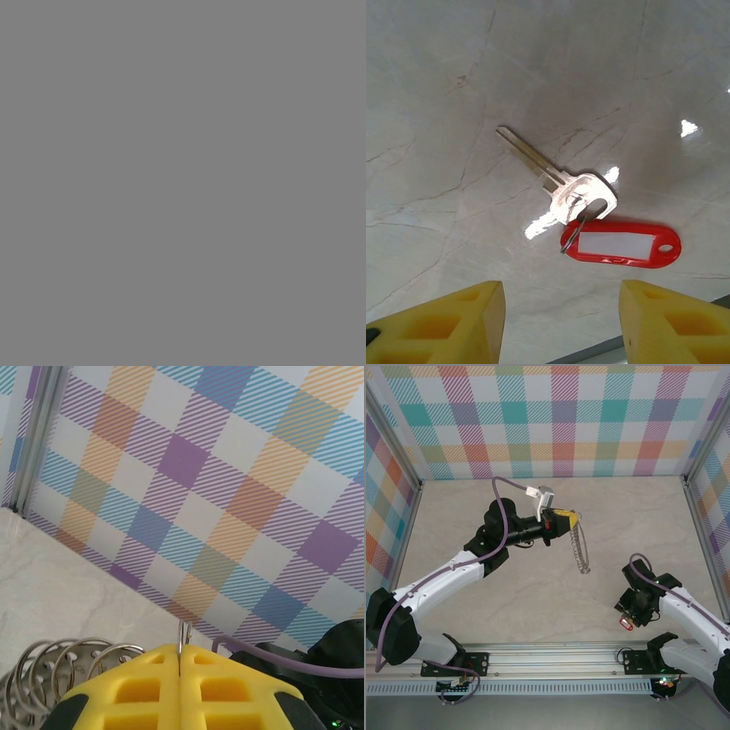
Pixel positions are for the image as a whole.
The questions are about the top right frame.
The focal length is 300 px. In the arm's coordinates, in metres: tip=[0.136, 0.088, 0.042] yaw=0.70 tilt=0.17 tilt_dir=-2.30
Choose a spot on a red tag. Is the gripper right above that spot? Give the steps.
Red tag: at (624, 246)
Going straight down, the gripper lands at: (572, 233)
Offset right in the image ≈ 0.021 m
Offset up in the image ≈ -0.005 m
Image right, in the arm's axes = (cos(yaw), sin(yaw)) = (cos(0.70), sin(0.70)) = (0.765, 0.644)
Image up, in the arm's axes = (-sin(yaw), cos(yaw)) = (-0.644, 0.765)
Move = offset right * image right + offset up * image up = 0.021 * (0.765, 0.644) + (-0.005) * (-0.644, 0.765) = (0.019, 0.010) m
Goal = tip + move = (0.136, 0.088) + (0.019, 0.010) = (0.155, 0.098) m
Distance to move = sqrt(0.019^2 + 0.010^2) = 0.021 m
Lined up (within 0.02 m)? 0.021 >= 0.02, so no
